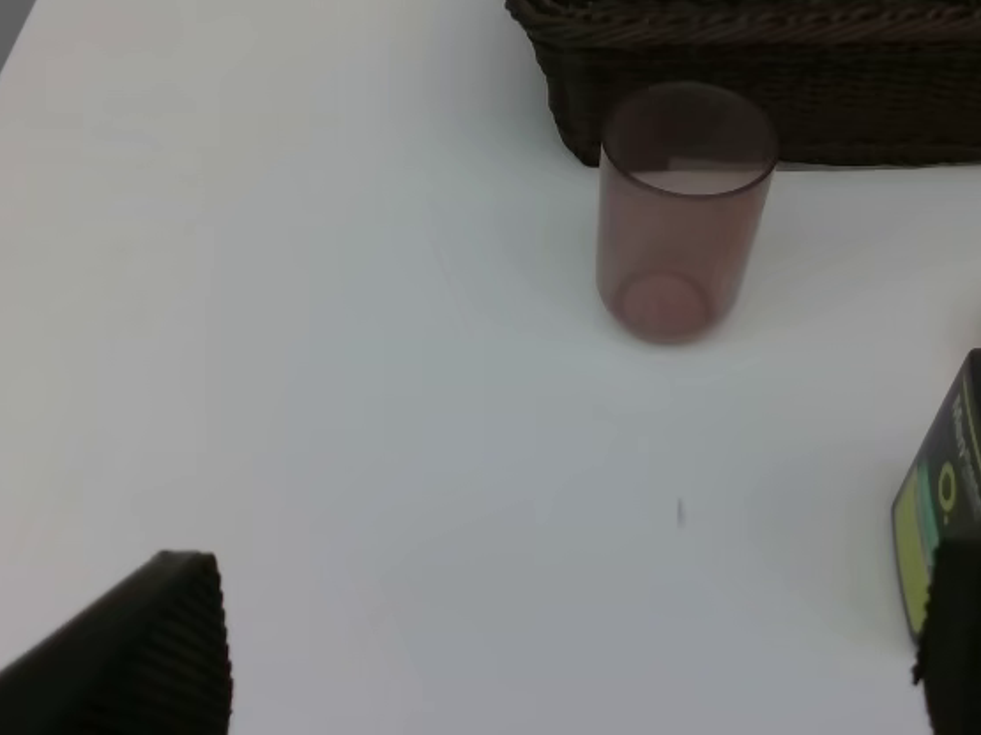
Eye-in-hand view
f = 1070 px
**Is the mauve cup inside a full-height crop that spans from the image's right edge to the gripper?
A. yes B. no**
A. yes

**To centre the dark basket @ (803, 13) in the photo, should the camera be panned right or left?
A. left B. right**
B. right

**If I draw an arrow from the gripper to the mauve cup, does it point right or left?
A. left B. right**
B. right

